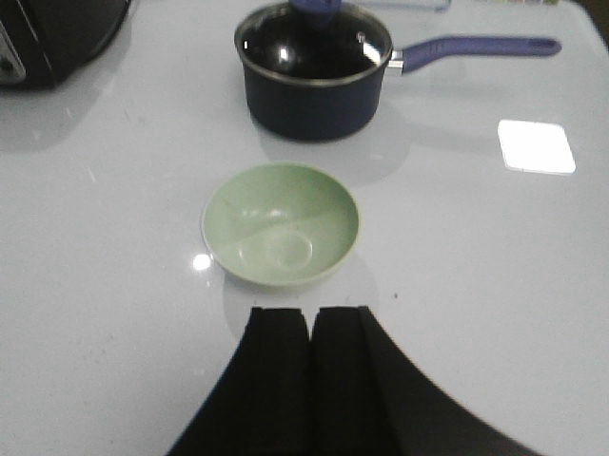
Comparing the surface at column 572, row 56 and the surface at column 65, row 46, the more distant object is the surface at column 572, row 56.
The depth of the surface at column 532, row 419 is thirty-six centimetres.
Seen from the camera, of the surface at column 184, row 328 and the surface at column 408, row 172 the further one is the surface at column 408, row 172.
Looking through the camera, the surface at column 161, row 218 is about forty-seven centimetres away.
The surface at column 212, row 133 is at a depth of fifty-four centimetres.
